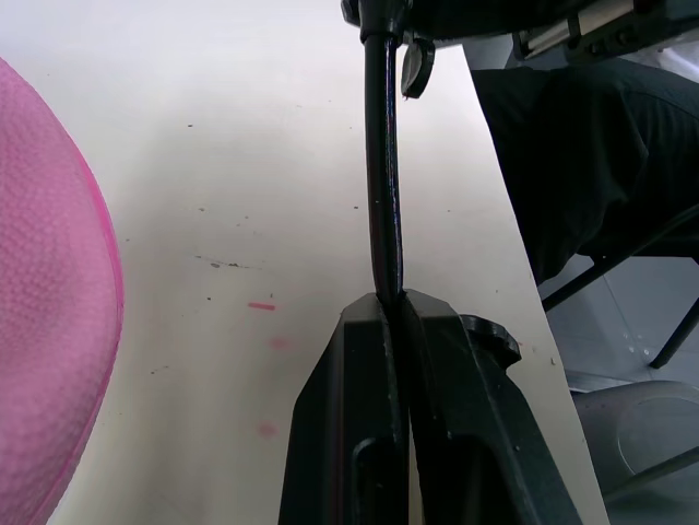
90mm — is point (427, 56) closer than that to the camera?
no
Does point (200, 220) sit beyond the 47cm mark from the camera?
no
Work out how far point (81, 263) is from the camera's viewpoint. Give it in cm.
10.1cm
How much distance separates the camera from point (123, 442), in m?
0.130m
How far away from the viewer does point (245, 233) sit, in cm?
19.9cm
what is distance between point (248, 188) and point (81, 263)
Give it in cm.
12.7cm
